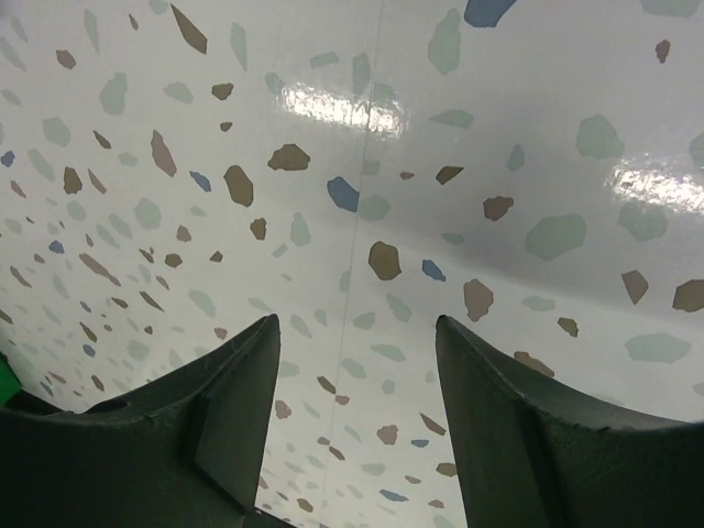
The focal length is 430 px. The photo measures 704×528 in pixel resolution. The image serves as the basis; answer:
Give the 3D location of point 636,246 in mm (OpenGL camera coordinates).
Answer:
(90, 8, -140)

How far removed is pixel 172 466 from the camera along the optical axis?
6.4 cm

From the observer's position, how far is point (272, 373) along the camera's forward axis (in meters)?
0.133

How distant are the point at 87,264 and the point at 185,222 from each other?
0.103 metres

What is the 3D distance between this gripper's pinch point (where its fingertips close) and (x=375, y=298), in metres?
0.046

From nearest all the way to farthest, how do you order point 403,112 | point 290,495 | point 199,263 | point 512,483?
point 512,483 → point 403,112 → point 199,263 → point 290,495

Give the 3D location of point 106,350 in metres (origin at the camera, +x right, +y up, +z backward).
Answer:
(-0.193, -0.060, -0.325)

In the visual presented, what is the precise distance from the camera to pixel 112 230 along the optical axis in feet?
0.783

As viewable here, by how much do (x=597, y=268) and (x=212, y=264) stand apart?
17.5cm

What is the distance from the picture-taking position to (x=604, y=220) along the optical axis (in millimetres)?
139

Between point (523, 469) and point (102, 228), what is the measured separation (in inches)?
9.83

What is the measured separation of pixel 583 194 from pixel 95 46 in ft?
0.641

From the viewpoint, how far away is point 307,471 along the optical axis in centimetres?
31.2

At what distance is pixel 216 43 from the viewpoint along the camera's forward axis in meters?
0.154

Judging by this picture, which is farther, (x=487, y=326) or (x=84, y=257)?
(x=84, y=257)

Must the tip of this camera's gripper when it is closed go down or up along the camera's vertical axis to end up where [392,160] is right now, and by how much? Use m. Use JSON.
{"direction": "up", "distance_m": 0.057}

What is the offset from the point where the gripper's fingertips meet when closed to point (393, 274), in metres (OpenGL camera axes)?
(0.015, 0.016, -0.034)

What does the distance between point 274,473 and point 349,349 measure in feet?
0.573

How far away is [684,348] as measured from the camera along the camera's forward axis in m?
0.153

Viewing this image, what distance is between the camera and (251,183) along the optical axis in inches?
7.24

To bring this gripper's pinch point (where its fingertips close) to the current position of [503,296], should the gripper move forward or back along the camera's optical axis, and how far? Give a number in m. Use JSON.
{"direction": "forward", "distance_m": 0.019}

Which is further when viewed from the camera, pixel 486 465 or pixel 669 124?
pixel 669 124

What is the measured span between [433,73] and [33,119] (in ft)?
0.665

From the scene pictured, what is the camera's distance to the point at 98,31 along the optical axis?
0.170 m

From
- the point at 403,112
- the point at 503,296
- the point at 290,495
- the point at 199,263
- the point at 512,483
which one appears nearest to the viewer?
the point at 512,483

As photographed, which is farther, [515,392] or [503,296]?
[503,296]

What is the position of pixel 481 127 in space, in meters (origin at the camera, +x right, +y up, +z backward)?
(0.038, 0.046, -0.137)
